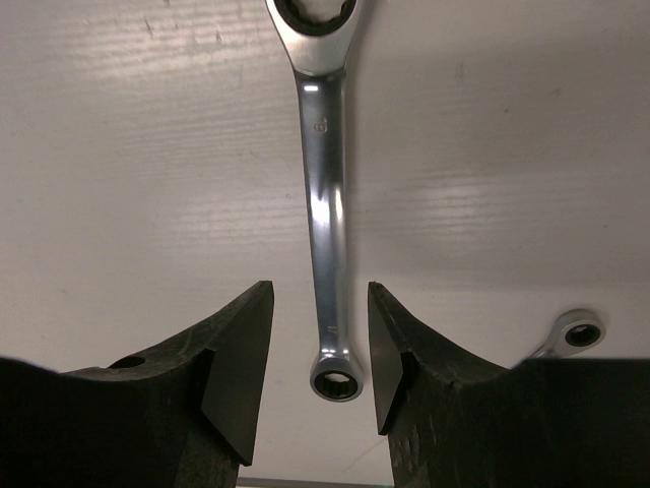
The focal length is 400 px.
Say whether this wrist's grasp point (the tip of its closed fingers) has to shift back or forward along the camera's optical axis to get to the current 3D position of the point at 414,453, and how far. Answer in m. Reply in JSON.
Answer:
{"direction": "back", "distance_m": 0.081}

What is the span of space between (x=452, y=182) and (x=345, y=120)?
54mm

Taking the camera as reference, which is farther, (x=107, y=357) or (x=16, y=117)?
(x=107, y=357)

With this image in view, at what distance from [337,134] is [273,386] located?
0.571 ft

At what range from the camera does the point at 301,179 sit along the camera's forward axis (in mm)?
182

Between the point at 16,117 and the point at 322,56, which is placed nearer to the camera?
the point at 322,56

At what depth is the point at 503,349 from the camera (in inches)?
8.70

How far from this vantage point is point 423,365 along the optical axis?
0.07 meters

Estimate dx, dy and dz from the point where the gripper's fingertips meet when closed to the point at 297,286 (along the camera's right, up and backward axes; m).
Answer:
(-0.014, -0.005, -0.065)

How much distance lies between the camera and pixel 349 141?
0.17m

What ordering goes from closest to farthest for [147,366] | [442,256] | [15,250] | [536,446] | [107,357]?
[536,446] < [147,366] < [442,256] < [15,250] < [107,357]

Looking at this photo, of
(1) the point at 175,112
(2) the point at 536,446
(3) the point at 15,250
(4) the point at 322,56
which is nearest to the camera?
(2) the point at 536,446

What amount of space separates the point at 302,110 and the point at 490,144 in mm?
78

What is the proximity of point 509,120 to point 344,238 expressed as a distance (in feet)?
0.28

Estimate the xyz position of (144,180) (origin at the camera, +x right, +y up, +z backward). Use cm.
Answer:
(-9.1, 2.9, -19.1)

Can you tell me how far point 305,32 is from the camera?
142 millimetres

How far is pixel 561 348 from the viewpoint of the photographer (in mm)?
210

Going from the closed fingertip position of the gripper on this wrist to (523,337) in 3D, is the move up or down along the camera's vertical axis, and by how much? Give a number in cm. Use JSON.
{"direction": "down", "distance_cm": 3.3}

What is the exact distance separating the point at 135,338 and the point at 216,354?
201mm

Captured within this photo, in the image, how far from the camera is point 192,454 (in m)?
0.07

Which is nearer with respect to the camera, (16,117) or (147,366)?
(147,366)

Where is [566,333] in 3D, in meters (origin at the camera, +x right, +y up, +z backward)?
(0.120, -0.048, -0.204)

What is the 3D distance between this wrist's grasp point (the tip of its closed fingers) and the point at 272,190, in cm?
6.1

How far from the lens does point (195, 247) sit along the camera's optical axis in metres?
0.21

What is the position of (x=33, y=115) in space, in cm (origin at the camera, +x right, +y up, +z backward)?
(-13.7, 5.7, -18.0)

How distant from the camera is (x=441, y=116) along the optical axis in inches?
6.32
